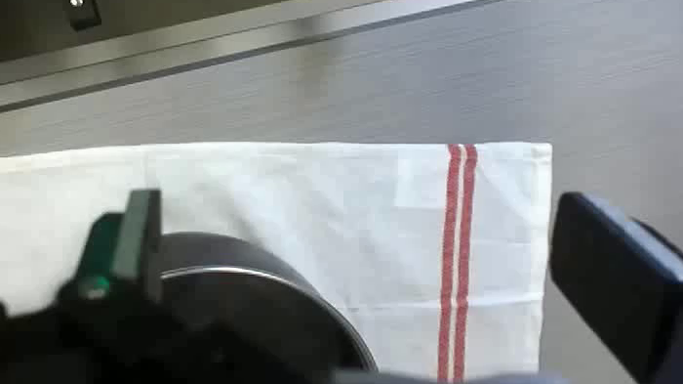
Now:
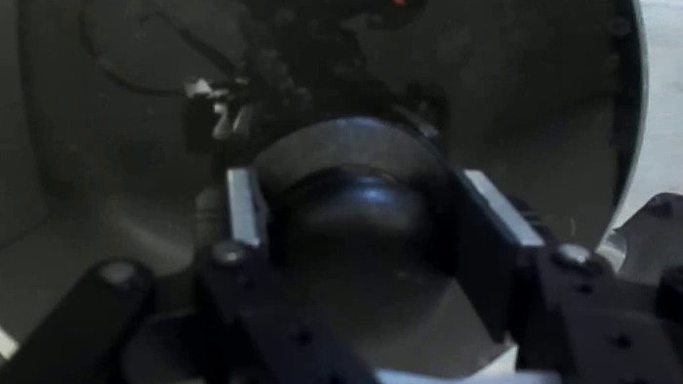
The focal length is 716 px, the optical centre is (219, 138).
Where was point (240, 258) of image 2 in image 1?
on the gripper
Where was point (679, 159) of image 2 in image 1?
out of view
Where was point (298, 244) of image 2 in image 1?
out of view
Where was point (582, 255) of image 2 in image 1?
on the gripper
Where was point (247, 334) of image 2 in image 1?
on the gripper
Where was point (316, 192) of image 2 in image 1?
out of view
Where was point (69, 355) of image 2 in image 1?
on the gripper
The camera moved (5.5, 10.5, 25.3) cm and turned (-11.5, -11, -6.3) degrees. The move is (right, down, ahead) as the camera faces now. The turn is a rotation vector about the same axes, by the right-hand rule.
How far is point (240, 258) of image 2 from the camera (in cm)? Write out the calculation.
In image 1: it moves with the camera, so can't triangulate
Depth by eye ≈ 12.5 cm
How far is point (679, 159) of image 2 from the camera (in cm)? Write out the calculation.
In image 1: out of view, so can't triangulate
Depth by eye ≈ 35.5 cm
